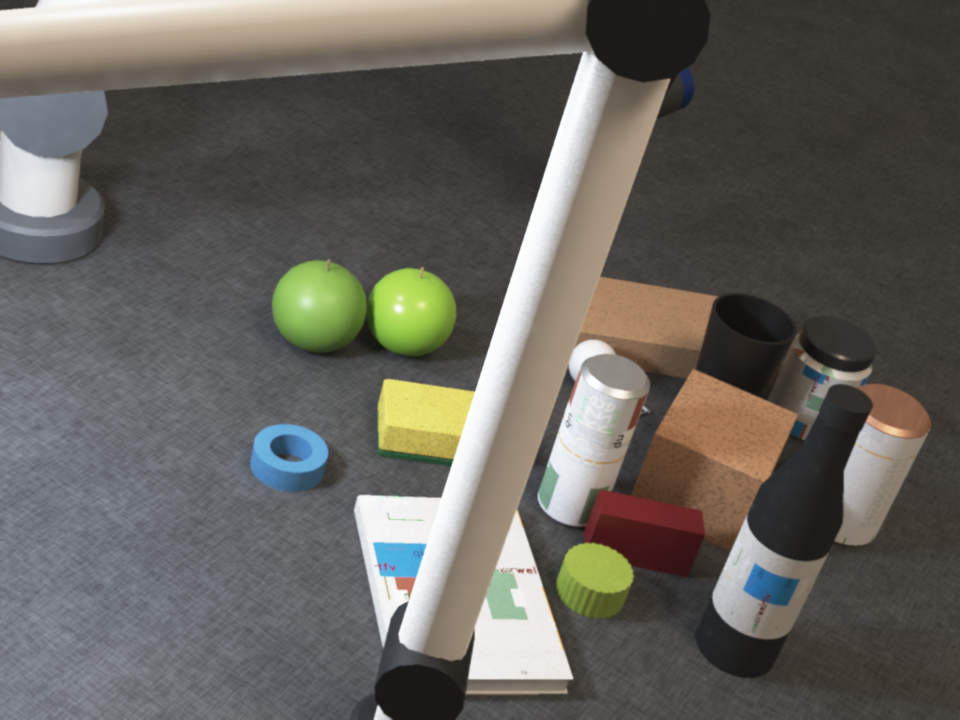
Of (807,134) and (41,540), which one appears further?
(807,134)

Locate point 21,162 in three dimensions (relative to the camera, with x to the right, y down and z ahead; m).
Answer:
(-0.378, -0.163, 1.269)

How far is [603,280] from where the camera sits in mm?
1434

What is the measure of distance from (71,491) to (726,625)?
47.1 centimetres

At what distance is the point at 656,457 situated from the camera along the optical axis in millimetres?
1194

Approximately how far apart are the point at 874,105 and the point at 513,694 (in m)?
1.249

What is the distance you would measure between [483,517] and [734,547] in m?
0.311

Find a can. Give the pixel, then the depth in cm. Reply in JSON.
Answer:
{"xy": [880, 461], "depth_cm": 119.3}

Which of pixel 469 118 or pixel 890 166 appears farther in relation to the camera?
pixel 890 166

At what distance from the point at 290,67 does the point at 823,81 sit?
1.490 m

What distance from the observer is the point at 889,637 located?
1169mm

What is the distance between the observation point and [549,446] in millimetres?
1264

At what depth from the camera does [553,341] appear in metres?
0.754

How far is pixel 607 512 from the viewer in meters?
1.141

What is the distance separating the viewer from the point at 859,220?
1741mm

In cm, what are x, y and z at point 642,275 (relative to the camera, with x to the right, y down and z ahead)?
(16.1, -8.4, 152.6)

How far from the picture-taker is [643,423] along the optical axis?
1.321 meters

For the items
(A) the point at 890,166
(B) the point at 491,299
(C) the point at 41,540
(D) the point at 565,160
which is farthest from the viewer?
(A) the point at 890,166

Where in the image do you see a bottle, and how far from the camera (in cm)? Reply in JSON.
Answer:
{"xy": [783, 543], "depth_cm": 102.7}
